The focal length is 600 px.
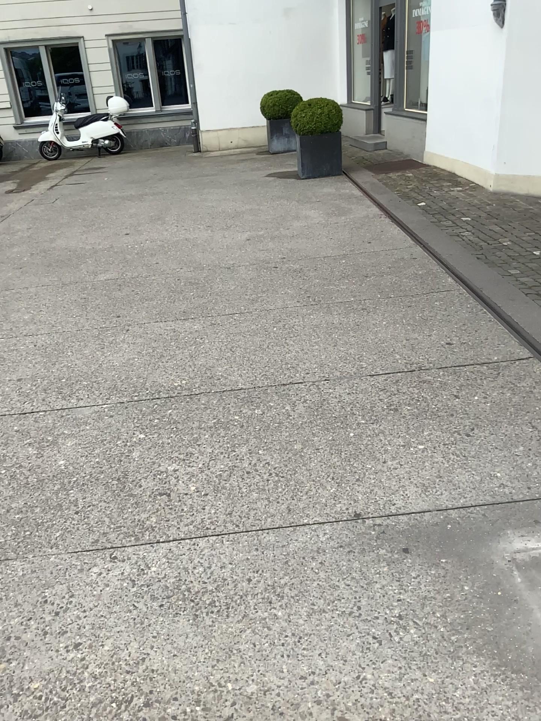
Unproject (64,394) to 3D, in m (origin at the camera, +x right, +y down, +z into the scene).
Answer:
(-1.15, 0.23, 3.35)

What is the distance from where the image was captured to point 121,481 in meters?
2.58

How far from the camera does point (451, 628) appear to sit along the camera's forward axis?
70.4 inches

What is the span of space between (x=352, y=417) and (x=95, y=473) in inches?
48.0

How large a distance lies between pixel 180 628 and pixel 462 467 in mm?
1289

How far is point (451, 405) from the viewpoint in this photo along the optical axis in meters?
2.91

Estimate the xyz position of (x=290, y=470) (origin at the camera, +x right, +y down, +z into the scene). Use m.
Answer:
(0.09, 0.50, 2.56)

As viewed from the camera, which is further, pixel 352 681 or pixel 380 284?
pixel 380 284

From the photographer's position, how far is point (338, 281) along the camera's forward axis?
15.1 feet

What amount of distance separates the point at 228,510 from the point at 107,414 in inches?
41.6

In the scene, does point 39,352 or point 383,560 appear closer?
point 383,560

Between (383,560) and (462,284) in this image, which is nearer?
(383,560)

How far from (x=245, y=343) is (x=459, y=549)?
2.02 m

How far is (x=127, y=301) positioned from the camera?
4633 millimetres

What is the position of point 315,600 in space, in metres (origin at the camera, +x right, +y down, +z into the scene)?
(0.15, 0.80, 1.93)

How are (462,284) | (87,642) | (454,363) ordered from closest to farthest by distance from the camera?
(87,642) → (454,363) → (462,284)

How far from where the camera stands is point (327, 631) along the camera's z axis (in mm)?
1818

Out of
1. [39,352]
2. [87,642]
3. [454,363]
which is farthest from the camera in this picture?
[39,352]

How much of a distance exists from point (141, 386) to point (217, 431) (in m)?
0.70

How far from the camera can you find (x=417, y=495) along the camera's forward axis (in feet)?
7.69

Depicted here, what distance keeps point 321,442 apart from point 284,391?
516 mm

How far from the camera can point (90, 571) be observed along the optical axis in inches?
83.5

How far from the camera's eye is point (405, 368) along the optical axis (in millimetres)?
3291
